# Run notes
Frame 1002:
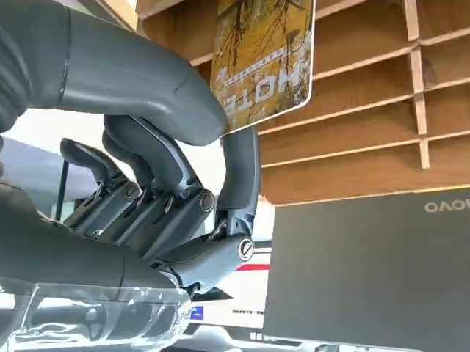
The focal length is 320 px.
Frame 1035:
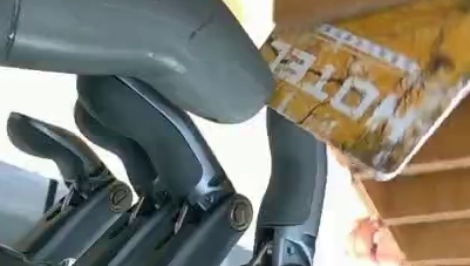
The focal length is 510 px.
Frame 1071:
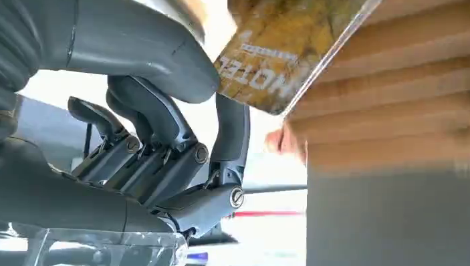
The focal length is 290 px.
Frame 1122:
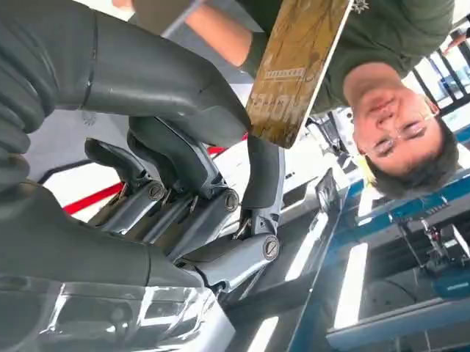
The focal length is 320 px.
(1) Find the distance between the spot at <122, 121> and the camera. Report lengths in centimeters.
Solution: Around 138.7 cm.
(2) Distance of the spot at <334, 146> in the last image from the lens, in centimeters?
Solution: That's 208.6 cm.
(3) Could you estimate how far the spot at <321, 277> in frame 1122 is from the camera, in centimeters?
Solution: Estimated at 331.9 cm.
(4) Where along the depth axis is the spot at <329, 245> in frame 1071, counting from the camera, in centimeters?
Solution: About 29.3 cm.
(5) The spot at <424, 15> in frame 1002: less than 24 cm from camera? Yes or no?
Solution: Yes.
